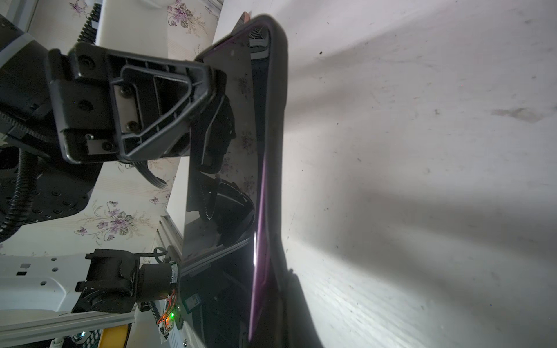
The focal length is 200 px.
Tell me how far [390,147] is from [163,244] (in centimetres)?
62.8

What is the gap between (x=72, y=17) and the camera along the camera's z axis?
504mm

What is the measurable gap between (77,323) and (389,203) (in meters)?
0.785

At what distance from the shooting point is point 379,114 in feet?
0.516

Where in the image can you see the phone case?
(275, 120)

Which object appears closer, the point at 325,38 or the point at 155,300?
the point at 325,38

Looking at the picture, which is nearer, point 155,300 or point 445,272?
point 445,272

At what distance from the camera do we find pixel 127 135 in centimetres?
12.7

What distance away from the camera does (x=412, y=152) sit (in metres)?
0.134

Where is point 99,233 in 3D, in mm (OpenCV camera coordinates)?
(-535, 166, 577)

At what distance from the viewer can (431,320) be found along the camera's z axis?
109 mm

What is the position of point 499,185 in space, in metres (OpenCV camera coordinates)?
(0.113, 0.006, 0.100)

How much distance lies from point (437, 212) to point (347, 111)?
104 millimetres

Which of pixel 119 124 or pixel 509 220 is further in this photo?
pixel 119 124

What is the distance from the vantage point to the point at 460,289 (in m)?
0.103

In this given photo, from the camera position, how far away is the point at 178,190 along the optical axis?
0.576m

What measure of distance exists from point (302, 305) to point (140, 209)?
659mm

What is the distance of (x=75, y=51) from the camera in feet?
0.395
